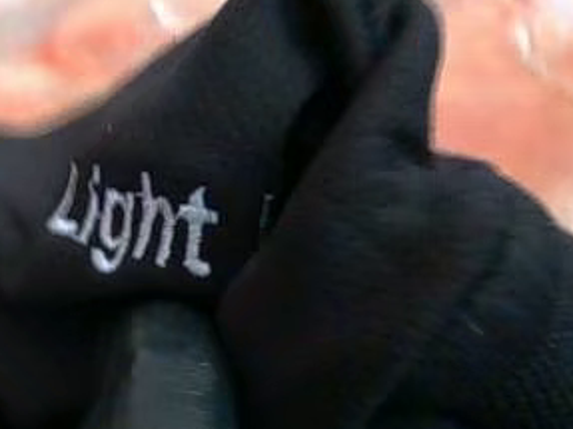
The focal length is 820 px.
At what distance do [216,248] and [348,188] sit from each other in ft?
0.054

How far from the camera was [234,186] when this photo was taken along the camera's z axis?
84 mm

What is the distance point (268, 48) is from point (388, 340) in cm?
3.8

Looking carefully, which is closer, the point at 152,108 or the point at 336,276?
the point at 336,276

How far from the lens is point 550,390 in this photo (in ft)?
0.228

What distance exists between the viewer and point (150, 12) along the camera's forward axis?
0.994 ft

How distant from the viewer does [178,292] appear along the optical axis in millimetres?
82

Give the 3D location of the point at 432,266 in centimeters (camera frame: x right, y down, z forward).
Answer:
(1.2, 0.4, 6.9)

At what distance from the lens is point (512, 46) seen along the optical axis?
282mm

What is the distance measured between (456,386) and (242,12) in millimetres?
48

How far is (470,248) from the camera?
7.0 centimetres

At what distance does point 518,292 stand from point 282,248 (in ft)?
0.067

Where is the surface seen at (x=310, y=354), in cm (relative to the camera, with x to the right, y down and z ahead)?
(0.2, 1.2, 6.9)

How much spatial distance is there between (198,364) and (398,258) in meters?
0.019

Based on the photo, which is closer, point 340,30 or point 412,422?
point 412,422

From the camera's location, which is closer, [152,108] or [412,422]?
[412,422]

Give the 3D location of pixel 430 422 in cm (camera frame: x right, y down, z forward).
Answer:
(1.2, 1.7, 6.7)

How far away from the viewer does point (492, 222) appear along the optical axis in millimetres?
72

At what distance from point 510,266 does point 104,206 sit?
0.142ft

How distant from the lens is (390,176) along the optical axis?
76mm

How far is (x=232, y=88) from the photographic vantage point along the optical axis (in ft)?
0.287
